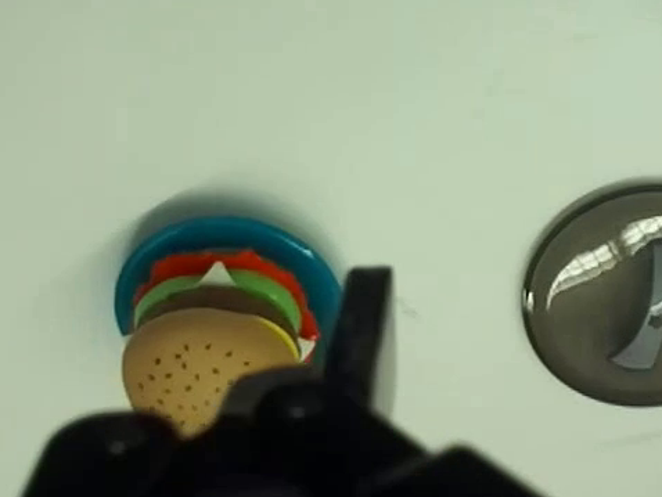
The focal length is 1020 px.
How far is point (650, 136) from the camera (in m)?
0.425
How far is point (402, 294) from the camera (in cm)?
45.5
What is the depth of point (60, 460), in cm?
10.5
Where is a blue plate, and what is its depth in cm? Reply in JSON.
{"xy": [216, 231], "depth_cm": 42.4}
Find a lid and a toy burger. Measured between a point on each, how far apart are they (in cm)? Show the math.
Lid: pixel (654, 287), depth ≈ 43.9 cm
Toy burger: pixel (229, 294), depth ≈ 40.6 cm
Offset in the image plane ≈ 17.6 cm
Depth offset = 43.9 - 40.6 = 3.3 cm
Straight-line distance = √(offset in the image plane² + depth offset²) = √(17.6² + 3.3²) = 17.9 cm
